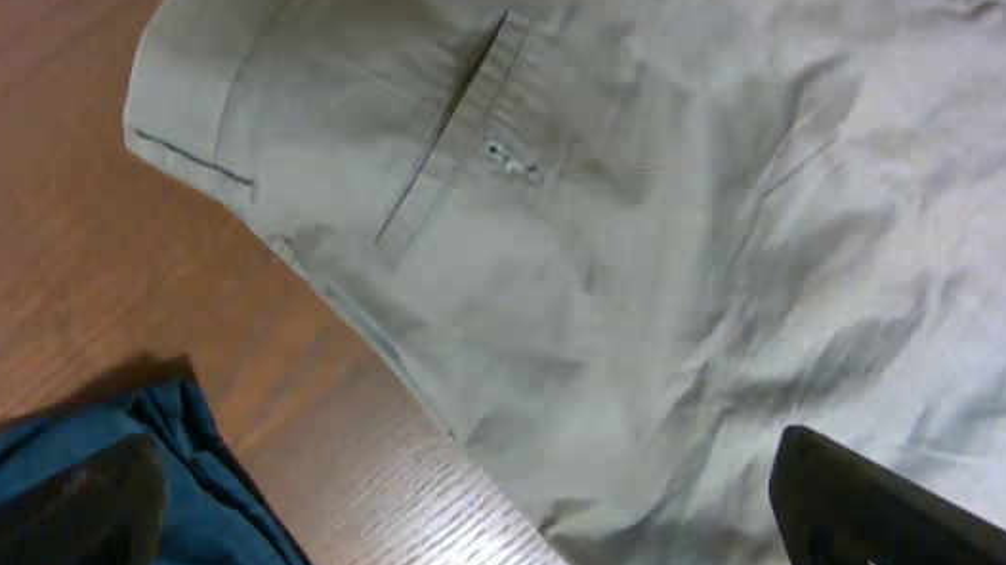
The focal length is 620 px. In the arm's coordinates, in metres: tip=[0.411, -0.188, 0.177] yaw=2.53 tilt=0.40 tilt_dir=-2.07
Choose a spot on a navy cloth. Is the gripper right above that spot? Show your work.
Navy cloth: pixel (228, 556)
Spot straight below the gripper: (480, 332)
Error right in the image ≈ -0.120 m
Error up in the image ≈ -0.116 m
Image right, in the arm's axes = (cos(yaw), sin(yaw)) = (cos(2.53), sin(2.53)) = (-0.819, 0.574)
Image up, in the arm's axes = (-sin(yaw), cos(yaw)) = (-0.574, -0.819)
Move = error right * image right + error up * image up = -0.120 * (-0.819, 0.574) + (-0.116) * (-0.574, -0.819) = (0.165, 0.026) m
Target = tip + move = (0.411, -0.188) + (0.165, 0.026) = (0.576, -0.162) m
Length of the move = sqrt(0.165^2 + 0.026^2) = 0.167 m
Lined up (within 0.02 m)? 0.167 >= 0.02, so no
